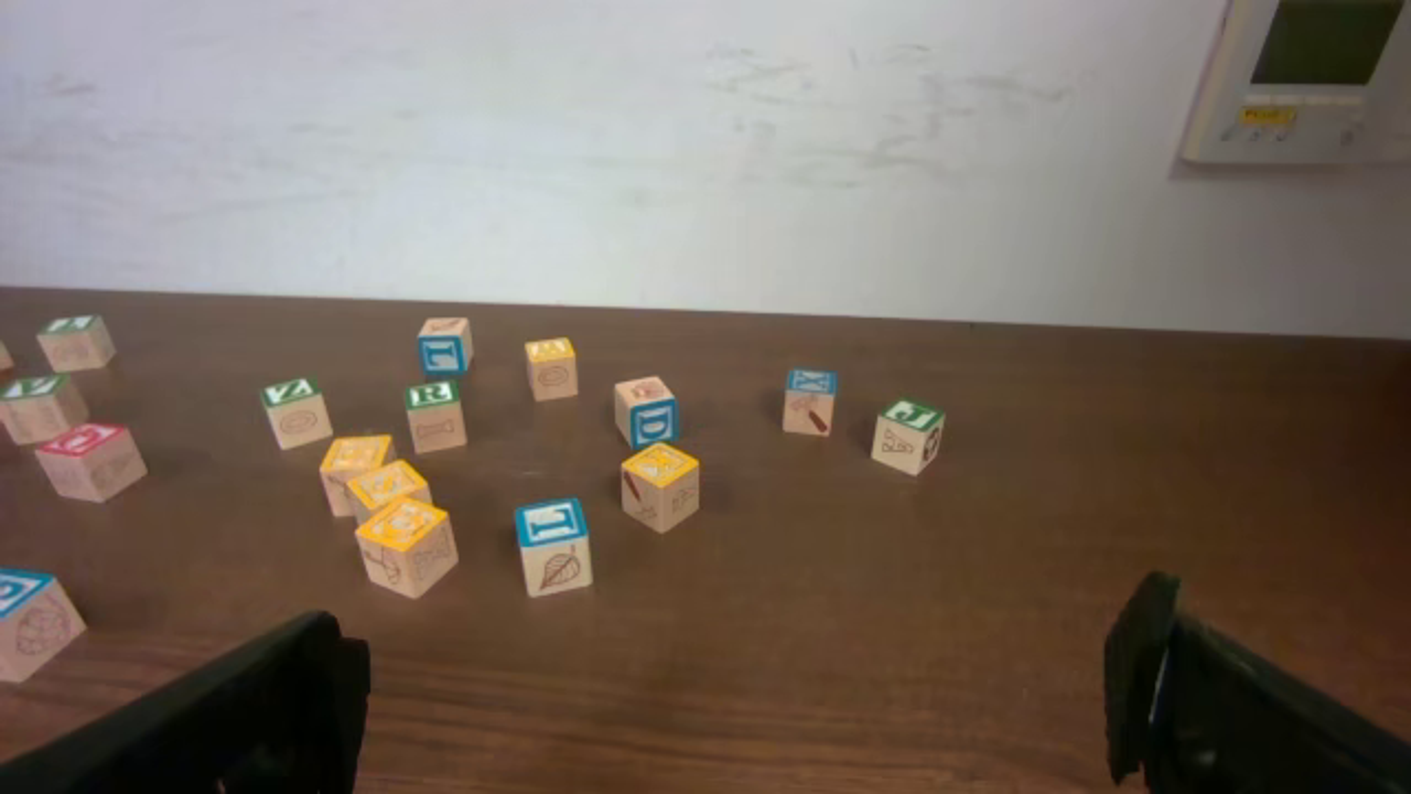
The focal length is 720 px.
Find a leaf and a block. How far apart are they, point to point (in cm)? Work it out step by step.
Leaf: pixel (561, 570), depth ≈ 33.1 cm
Block: pixel (552, 526), depth ≈ 32.9 cm
Difference in the image plane ≈ 2.1 cm
Depth difference = 33.1 - 32.9 = 0.2 cm
Total distance = √(difference in the image plane² + depth difference²) = √(2.1² + 0.2²) = 2.1 cm
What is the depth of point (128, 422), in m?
0.462
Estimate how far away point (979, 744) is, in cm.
27.0
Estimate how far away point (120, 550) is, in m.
0.357
